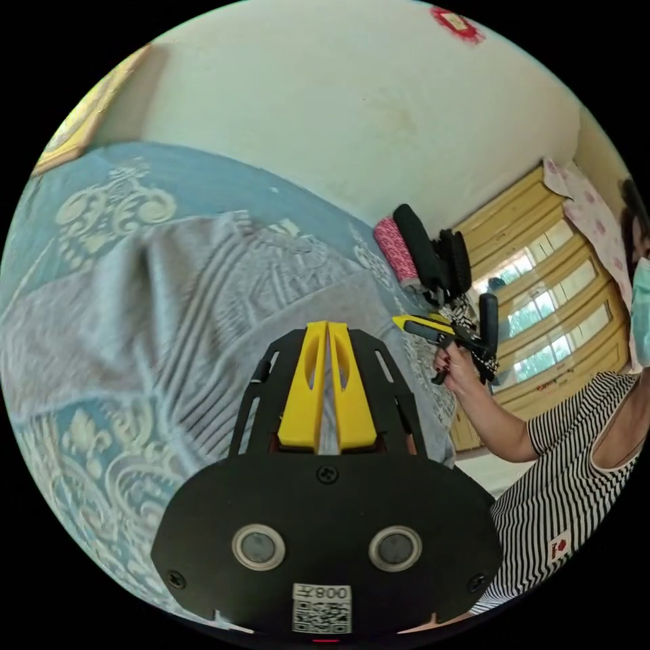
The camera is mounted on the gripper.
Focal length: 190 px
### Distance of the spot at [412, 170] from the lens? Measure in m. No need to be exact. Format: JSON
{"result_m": 0.74}

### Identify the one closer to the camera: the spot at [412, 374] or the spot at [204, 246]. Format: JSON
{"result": "spot at [204, 246]"}

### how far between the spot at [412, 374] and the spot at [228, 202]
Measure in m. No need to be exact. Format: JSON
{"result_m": 0.67}

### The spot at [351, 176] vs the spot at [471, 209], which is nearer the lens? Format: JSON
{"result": "spot at [351, 176]"}

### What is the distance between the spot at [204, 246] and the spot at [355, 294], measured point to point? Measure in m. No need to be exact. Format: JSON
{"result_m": 0.36}

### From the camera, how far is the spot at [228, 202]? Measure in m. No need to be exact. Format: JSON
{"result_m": 0.35}

